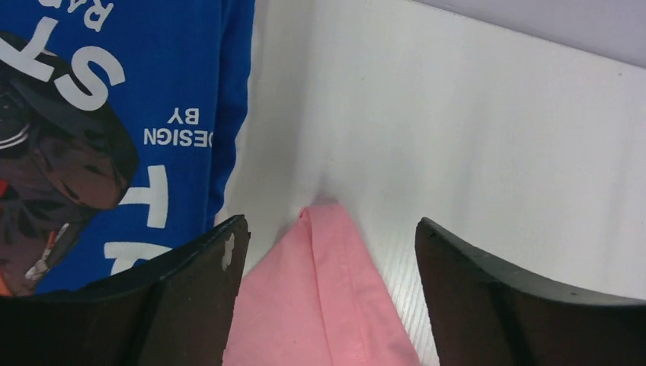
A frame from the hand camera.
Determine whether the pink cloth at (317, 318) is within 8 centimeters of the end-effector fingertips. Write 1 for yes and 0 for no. 0
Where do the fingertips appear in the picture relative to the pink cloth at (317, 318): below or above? above
